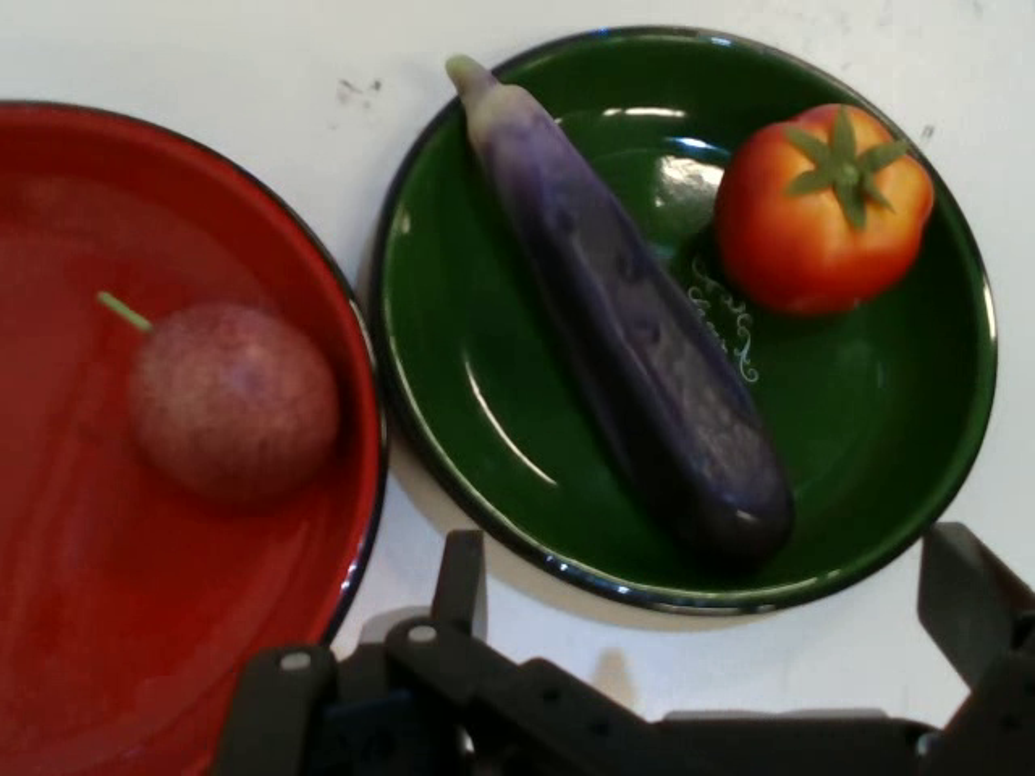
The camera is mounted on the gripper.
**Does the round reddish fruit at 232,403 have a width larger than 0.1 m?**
Nope

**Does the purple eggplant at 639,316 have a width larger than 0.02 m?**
Yep

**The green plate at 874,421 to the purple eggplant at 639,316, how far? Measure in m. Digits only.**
0.105

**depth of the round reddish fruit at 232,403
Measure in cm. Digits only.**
28.5

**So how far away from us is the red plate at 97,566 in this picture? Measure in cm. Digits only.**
31.9

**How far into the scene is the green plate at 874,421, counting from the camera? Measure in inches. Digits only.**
14.4

